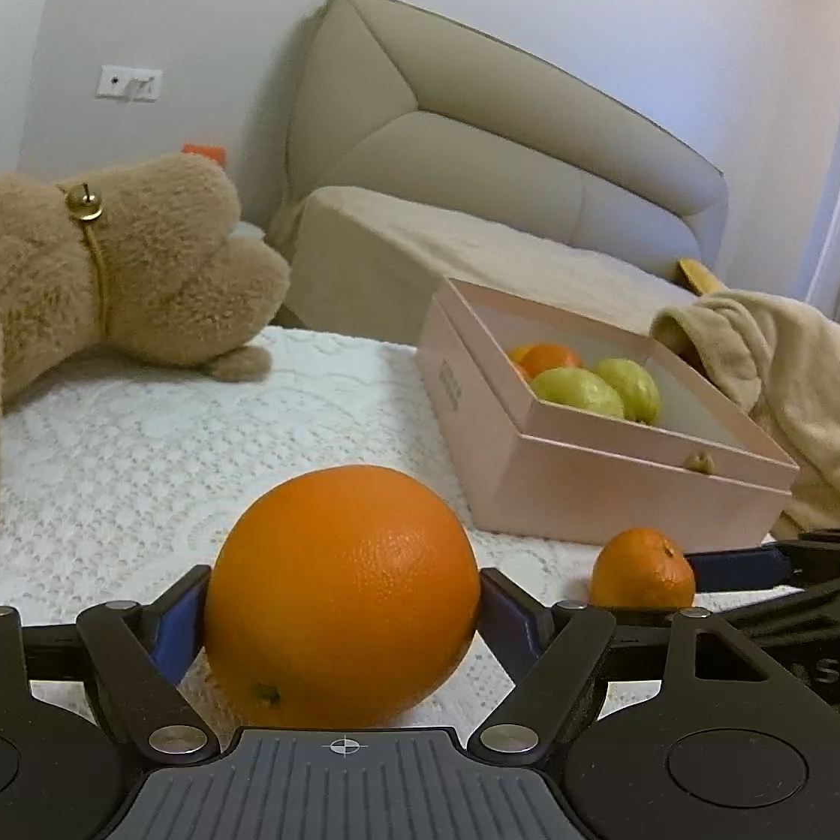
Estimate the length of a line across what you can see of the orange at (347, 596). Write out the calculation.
True span ≈ 6.1 cm
Endpoints: (206, 596), (478, 596)
Span in pixels = 478 − 206 = 272 px
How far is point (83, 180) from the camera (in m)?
0.229
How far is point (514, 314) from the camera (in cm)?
39.6
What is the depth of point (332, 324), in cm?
112.1
